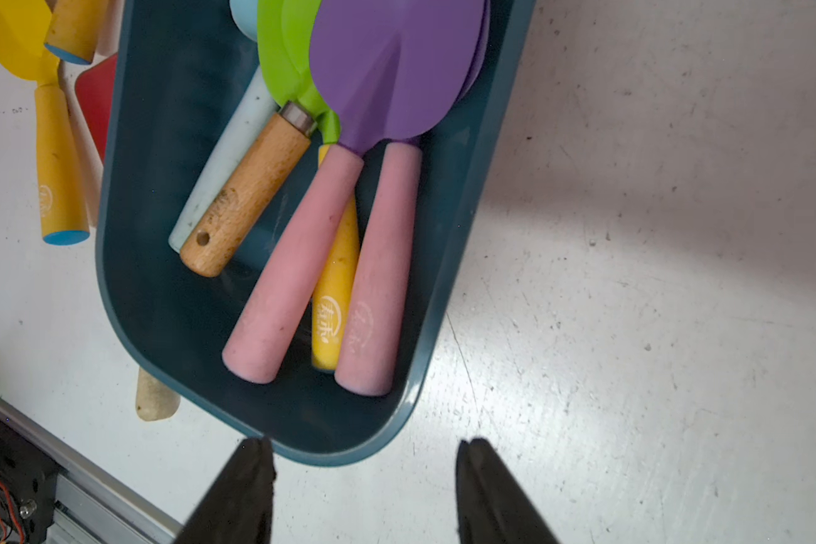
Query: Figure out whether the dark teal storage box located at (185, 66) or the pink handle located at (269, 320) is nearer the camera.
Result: The pink handle.
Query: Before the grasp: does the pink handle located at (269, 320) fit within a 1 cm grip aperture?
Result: No.
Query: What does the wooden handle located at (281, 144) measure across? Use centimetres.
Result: Approx. 2.0 cm.
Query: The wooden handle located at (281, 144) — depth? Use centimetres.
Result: Approx. 19.7 cm.
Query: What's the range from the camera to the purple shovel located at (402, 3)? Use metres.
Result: Approx. 0.172 m.
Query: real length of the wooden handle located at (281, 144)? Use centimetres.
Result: Approx. 8.1 cm.
